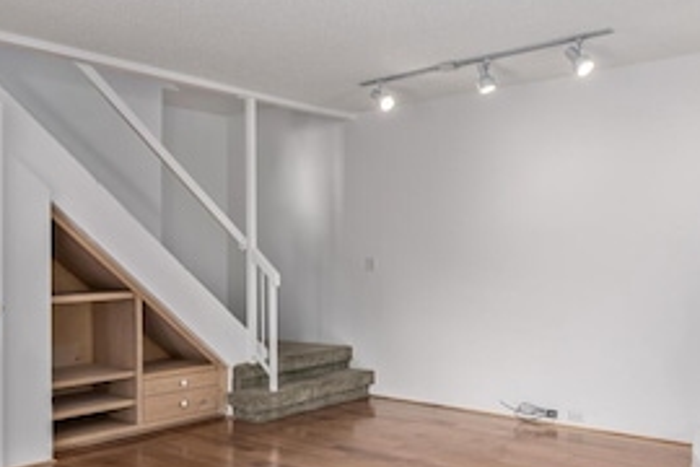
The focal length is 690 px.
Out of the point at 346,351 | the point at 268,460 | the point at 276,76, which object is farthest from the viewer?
the point at 346,351

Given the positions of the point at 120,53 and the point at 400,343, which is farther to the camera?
the point at 400,343

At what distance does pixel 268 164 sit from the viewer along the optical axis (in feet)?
23.0

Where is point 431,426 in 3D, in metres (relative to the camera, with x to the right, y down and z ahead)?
(0.61, 1.40, 4.83)

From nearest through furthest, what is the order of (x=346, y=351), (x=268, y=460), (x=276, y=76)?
(x=268, y=460), (x=276, y=76), (x=346, y=351)

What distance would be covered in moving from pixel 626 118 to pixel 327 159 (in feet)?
9.29

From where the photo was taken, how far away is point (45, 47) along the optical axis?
14.3 feet

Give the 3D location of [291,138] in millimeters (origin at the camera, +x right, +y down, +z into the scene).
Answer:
(-523, -904, 6782)

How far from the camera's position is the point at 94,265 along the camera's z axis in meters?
5.02

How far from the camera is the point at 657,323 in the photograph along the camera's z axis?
169 inches

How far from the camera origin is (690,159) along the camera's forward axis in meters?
4.21

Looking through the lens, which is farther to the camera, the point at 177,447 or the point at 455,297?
the point at 455,297

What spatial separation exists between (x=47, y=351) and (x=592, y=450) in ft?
11.2

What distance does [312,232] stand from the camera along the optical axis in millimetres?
6587

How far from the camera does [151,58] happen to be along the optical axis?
4.68m

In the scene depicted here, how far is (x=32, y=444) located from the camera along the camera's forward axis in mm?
4243

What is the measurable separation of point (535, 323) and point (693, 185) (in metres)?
1.46

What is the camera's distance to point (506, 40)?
4.09 metres

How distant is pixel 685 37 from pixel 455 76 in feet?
5.19

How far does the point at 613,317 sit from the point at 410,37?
2.28m

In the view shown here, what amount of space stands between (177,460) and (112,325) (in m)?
1.44

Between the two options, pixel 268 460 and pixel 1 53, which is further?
pixel 1 53

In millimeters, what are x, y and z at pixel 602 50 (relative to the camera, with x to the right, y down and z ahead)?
(1600, -1135, 4218)
